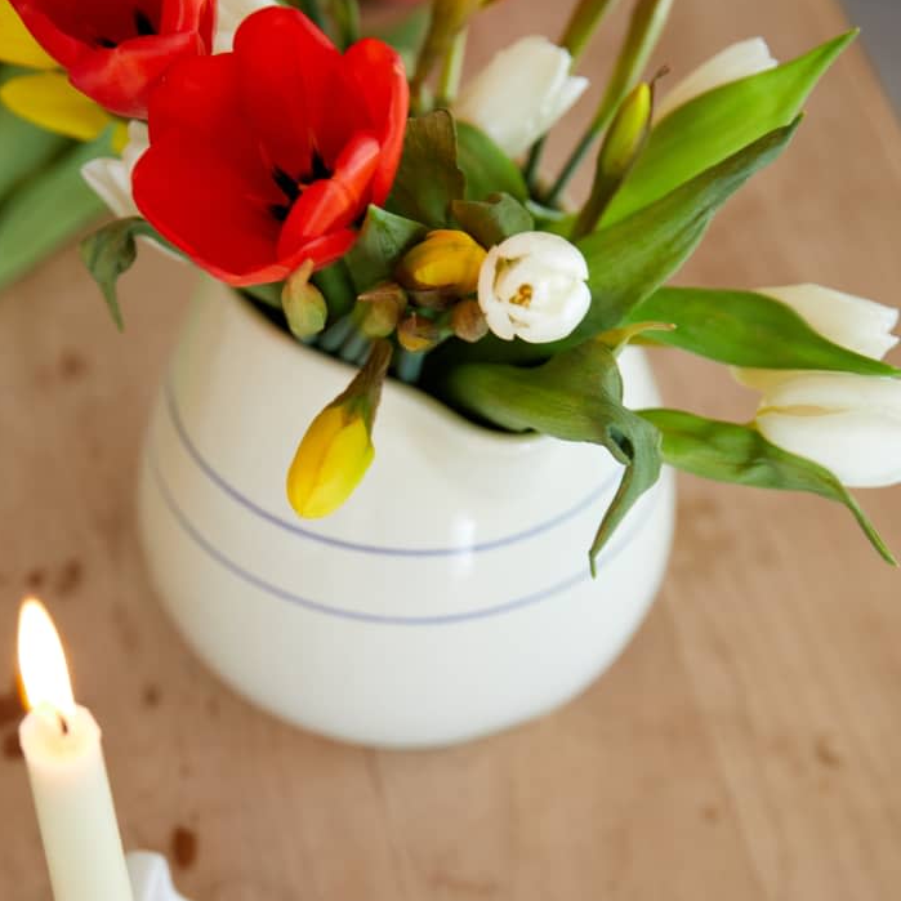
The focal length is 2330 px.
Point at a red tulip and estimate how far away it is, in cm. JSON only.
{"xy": [273, 147], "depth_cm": 61.7}
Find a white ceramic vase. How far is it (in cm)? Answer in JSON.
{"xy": [395, 554], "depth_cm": 69.2}
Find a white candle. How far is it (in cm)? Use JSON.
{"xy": [79, 830], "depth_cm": 59.1}
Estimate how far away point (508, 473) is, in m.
0.677
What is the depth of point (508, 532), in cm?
69.2
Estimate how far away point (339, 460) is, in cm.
61.8
